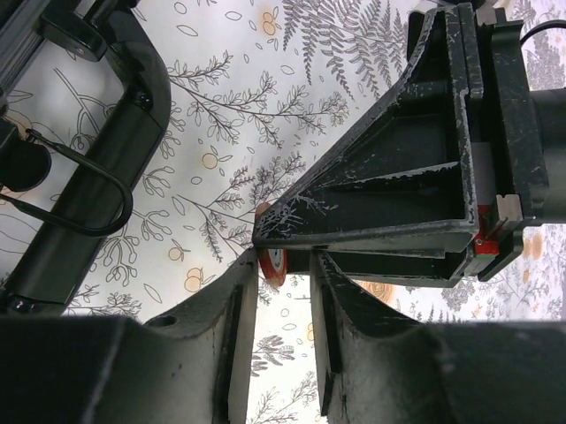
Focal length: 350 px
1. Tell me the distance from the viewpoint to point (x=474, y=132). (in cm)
13.0 centimeters.
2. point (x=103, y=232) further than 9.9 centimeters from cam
Yes.
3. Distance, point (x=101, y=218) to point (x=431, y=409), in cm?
14.5 centimeters.
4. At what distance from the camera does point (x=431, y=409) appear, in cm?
3.4 centimeters.
